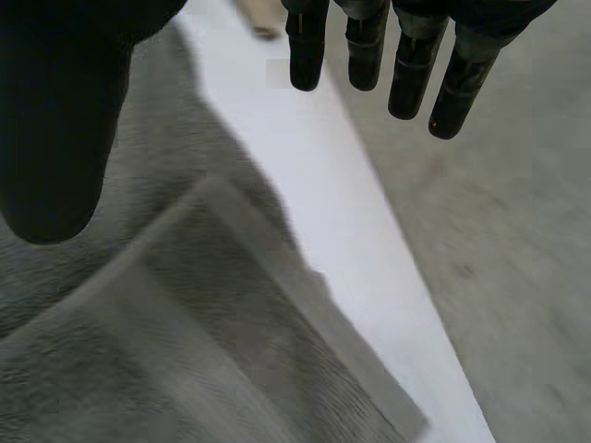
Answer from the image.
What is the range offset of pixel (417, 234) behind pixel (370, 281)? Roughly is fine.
17 cm
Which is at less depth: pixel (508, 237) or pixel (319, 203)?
pixel (319, 203)
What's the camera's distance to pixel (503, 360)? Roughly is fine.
55 cm
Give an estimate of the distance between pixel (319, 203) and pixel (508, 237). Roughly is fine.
32 cm
